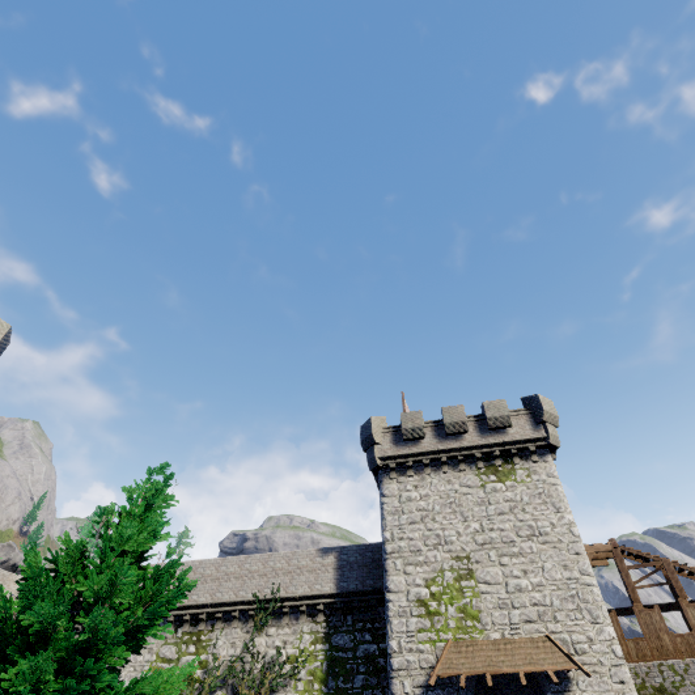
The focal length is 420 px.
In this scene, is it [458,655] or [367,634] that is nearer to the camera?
[458,655]

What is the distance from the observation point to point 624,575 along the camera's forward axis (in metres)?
20.3

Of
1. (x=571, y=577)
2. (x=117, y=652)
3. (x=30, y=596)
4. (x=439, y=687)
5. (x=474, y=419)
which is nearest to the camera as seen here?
(x=30, y=596)

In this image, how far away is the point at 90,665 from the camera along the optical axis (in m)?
4.77

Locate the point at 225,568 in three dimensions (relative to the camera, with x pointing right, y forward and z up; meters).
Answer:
(-7.33, 24.93, -13.80)

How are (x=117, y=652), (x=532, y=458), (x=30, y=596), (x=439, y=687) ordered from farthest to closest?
(x=532, y=458), (x=439, y=687), (x=117, y=652), (x=30, y=596)

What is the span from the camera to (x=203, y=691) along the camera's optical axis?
68.1ft

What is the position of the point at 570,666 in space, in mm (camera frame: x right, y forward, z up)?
(8917, 15426, -12952)

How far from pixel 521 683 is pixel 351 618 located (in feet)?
29.3

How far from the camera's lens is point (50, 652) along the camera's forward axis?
4.39 meters

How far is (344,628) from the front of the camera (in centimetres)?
2152

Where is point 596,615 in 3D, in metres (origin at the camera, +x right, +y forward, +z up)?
(10.90, 16.97, -11.94)

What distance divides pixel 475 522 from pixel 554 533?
3.78m

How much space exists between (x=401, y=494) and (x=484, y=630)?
7.58 meters

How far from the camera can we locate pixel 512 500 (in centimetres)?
2131

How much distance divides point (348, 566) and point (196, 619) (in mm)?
9392

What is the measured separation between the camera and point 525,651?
16.4 meters

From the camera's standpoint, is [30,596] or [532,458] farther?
[532,458]

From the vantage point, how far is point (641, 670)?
1680 cm

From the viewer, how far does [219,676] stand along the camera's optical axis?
828 inches

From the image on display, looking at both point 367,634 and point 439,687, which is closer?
point 439,687

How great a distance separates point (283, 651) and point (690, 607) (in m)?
20.1

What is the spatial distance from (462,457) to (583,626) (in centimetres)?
934
